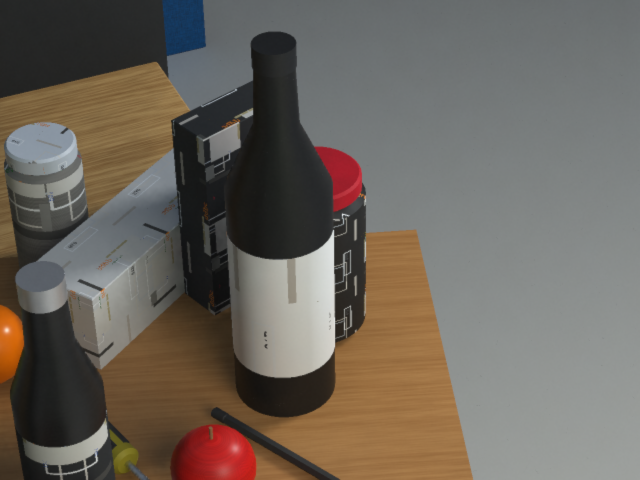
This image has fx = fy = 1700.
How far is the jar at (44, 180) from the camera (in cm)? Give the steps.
Actual size ~ 9.8 cm
Edges: (36, 123), (55, 245)
Size in the image = sqrt((55 - 36)**2 + (245 - 123)**2) = 123 px
Distance = focal length * actual size / size in the image = 1700 * 9.8 / 123 = 135.4 cm
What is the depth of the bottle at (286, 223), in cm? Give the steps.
Actual size ~ 7.5 cm
Edges: (226, 225), (333, 222)
Size in the image = sqrt((333 - 226)**2 + (225 - 222)**2) = 107 px
Distance = focal length * actual size / size in the image = 1700 * 7.5 / 107 = 119.2 cm
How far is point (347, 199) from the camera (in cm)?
125.3
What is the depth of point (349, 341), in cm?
133.5
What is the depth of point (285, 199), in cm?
115.1
